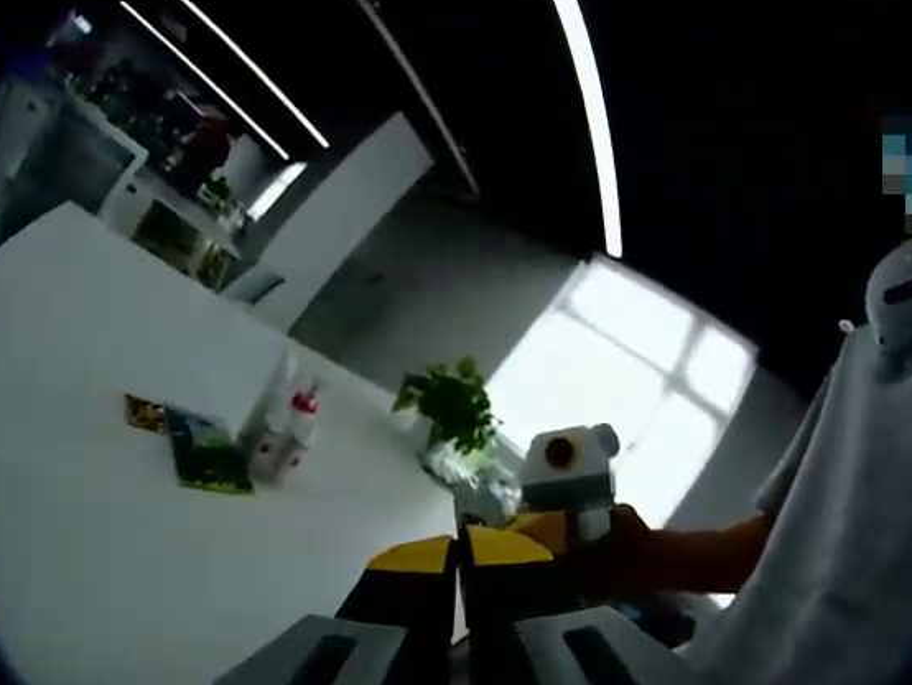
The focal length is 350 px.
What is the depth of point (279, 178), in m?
5.040
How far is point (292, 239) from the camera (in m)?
2.523
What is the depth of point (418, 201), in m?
3.824
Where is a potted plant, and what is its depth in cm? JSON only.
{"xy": [450, 399], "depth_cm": 123.5}
